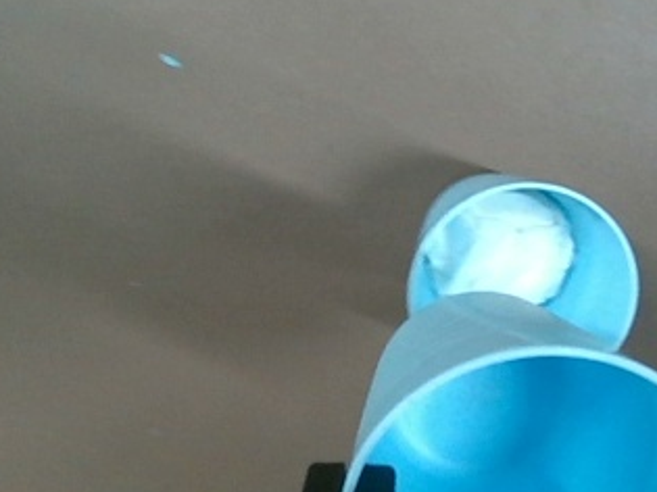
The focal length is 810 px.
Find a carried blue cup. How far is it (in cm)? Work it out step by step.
Position in the image: (564, 257)
Edge pixels: (420, 237), (638, 276)
Span in the image = √((638 − 420)² + (276 − 237)²) = 221 px
True span ≈ 9.4 cm
Distance = focal length × true span ÷ span in the image = 810 × 9.4 ÷ 221 = 34.5 cm
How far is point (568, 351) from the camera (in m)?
0.14
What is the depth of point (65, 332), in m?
0.35
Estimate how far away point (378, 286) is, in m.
0.35
